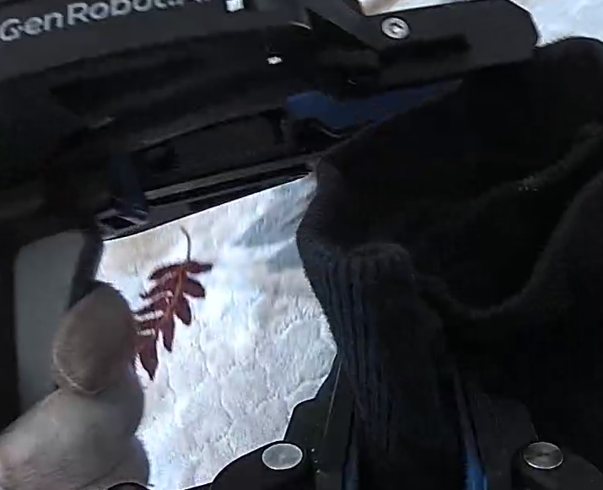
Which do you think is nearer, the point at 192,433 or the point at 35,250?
the point at 35,250

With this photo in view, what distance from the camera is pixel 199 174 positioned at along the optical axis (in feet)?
0.479

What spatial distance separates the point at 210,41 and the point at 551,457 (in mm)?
84

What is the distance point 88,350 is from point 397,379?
0.063 metres

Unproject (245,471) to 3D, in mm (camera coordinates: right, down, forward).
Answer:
(-10, 35, 76)

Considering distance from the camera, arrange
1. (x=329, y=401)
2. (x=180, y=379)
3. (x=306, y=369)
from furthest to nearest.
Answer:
(x=180, y=379), (x=306, y=369), (x=329, y=401)

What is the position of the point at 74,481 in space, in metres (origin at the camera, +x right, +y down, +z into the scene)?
(-0.051, 0.051, 0.097)

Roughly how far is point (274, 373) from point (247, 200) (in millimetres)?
133

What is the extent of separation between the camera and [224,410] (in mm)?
242

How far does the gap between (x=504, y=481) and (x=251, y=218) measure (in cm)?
26.3

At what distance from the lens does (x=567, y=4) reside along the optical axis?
278mm

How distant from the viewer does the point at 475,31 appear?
10.2 centimetres

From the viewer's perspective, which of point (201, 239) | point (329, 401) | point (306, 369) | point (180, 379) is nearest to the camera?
point (329, 401)

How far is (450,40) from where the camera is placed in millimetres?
100

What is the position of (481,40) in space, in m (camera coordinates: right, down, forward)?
(0.038, -0.045, 0.102)

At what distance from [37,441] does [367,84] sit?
0.101 meters

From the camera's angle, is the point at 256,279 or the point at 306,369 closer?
the point at 306,369

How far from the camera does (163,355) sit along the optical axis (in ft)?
0.947

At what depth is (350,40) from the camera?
0.089 m

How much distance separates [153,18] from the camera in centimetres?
6.8

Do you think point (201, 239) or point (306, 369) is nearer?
point (306, 369)

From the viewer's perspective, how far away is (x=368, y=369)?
3.44 inches

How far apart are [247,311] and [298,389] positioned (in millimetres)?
59
